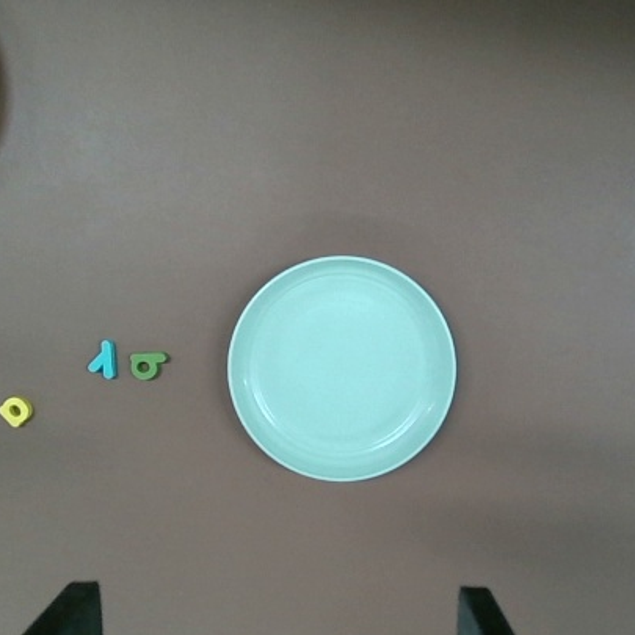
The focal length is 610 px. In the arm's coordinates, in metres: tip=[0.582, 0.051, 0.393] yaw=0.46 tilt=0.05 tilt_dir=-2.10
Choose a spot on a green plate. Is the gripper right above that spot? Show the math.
Green plate: at (341, 359)
Going straight down, the gripper lands at: (325, 383)
Error right in the picture ≈ 0.014 m
Error up in the picture ≈ 0.022 m
Picture right, in the arm's axes = (cos(yaw), sin(yaw)) = (cos(0.46), sin(0.46)) = (0.896, 0.444)
Picture up, in the arm's axes = (-sin(yaw), cos(yaw)) = (-0.444, 0.896)
Move = error right × picture right + error up × picture up = 0.014 × (0.896, 0.444) + 0.022 × (-0.444, 0.896) = (0.003, 0.026) m
Target = tip + move = (0.582, 0.051) + (0.003, 0.026) = (0.585, 0.077) m
Distance to move = √(0.003² + 0.026²) = 0.026 m
Lined up (within 0.02 m)? 0.026 ≥ 0.02, so no
